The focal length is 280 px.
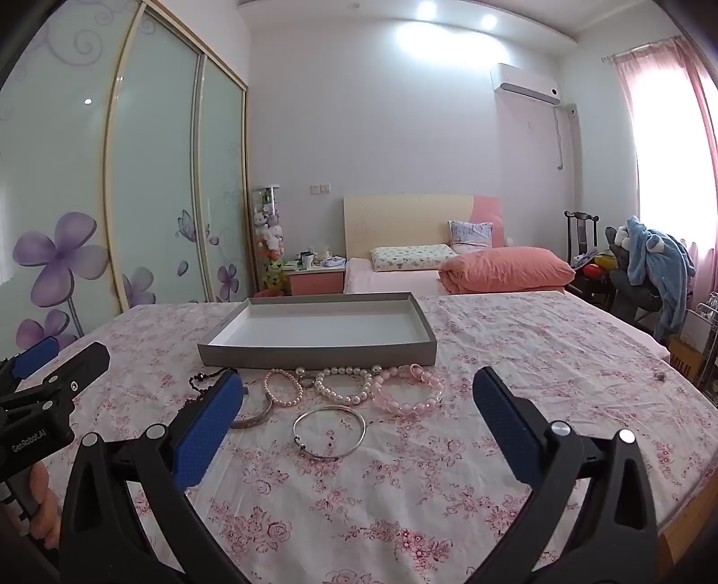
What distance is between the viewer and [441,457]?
196 mm

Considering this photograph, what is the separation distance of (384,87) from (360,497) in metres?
2.77

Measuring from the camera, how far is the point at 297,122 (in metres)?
2.14

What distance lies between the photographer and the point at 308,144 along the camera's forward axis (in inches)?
86.76

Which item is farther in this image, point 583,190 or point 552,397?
point 583,190

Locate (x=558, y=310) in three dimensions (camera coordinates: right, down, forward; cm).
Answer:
(41.5, 3.9, 46.7)

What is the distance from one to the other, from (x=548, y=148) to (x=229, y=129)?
123.41 inches

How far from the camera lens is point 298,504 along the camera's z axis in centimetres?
15.7

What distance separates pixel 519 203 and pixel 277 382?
9.308ft

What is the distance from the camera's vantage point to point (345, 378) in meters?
0.32

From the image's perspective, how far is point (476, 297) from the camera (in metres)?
0.57

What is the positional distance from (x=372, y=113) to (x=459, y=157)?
89.4 cm

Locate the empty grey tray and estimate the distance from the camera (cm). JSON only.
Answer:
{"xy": [314, 353], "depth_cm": 32.9}

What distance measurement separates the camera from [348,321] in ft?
1.58

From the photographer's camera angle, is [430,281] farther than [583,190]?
No

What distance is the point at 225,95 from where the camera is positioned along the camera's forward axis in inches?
64.72

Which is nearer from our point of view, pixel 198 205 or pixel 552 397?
pixel 552 397

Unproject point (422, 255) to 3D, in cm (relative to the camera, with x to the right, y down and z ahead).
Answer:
(48.8, -27.5, 206.7)

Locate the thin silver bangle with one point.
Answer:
[329, 432]
